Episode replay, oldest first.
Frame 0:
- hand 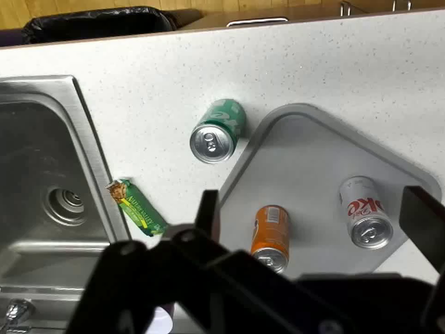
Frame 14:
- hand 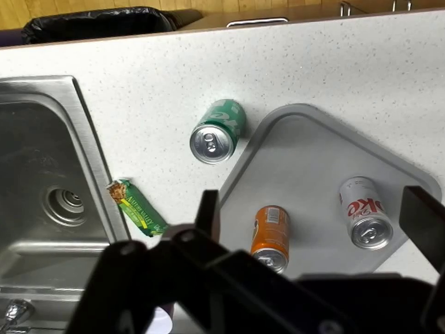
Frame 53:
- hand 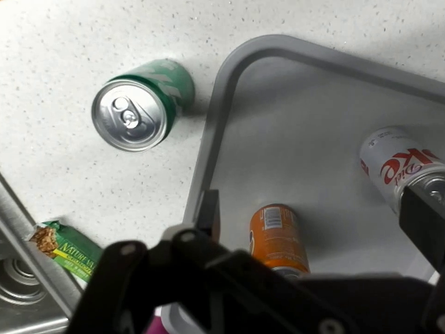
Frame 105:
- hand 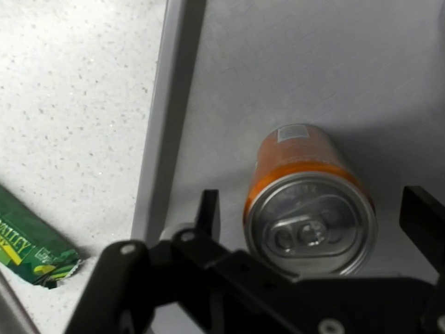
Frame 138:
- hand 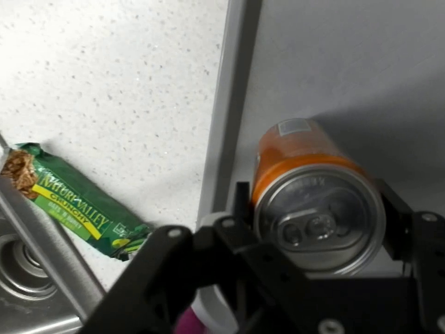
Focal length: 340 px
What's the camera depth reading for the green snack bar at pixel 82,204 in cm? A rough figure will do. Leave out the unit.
28

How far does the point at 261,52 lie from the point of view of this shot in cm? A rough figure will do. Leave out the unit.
24

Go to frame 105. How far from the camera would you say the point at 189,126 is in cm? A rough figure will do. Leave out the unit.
24

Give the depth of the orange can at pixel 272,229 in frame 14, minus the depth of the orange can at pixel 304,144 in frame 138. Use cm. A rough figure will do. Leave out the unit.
36

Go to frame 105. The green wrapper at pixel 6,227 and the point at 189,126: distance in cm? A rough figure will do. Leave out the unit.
15

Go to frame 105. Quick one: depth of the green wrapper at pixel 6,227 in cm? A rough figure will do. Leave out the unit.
25

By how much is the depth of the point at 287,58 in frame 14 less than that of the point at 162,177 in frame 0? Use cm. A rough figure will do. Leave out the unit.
12

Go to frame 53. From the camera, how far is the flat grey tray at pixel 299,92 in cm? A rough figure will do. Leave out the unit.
33

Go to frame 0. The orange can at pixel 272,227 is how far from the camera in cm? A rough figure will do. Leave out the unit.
52

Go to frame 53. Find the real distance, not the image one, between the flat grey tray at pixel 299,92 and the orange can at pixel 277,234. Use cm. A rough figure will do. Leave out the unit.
14

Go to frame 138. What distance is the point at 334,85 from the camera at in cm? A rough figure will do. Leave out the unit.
24

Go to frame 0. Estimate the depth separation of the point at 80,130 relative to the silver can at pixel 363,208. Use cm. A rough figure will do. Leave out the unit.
10

